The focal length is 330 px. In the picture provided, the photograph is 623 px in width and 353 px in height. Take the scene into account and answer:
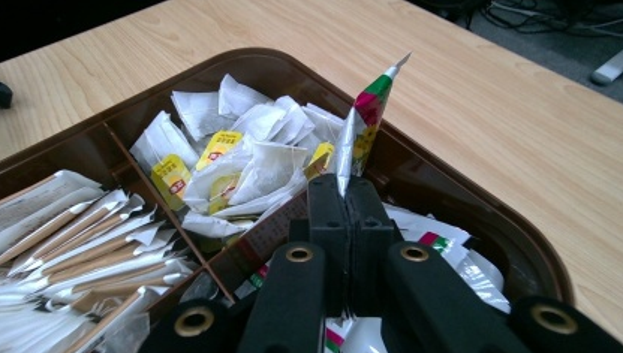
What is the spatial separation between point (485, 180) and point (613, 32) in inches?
68.76

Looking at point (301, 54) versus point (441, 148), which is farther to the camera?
point (301, 54)

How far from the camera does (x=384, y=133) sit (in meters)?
0.20

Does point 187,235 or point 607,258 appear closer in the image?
point 187,235

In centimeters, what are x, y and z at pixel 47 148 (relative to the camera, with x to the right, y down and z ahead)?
(-15.8, -1.7, 19.3)

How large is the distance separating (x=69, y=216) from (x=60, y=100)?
7.12 inches

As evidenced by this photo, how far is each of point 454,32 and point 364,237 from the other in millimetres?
358

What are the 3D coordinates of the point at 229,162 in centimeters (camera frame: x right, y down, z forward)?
(-4.7, -0.8, 18.9)

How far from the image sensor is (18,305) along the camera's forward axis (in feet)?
0.49

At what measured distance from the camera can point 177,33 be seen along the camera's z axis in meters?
0.37

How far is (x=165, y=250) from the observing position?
0.17 metres

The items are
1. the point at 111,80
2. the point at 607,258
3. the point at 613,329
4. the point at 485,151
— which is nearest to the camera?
the point at 613,329

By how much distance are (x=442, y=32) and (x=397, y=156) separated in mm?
234

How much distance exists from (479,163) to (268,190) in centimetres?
16.8

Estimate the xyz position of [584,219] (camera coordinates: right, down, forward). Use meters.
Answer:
(0.189, 0.030, 0.224)

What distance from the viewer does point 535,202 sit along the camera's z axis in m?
0.23

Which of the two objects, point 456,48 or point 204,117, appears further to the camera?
point 456,48

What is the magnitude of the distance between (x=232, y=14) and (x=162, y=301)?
1.143 ft

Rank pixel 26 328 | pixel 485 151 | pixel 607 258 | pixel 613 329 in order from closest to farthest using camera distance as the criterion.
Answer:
pixel 26 328, pixel 613 329, pixel 607 258, pixel 485 151

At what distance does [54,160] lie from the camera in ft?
0.65

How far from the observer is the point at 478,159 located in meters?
0.26

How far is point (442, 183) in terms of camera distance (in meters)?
0.18

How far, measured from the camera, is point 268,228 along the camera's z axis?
17.6cm
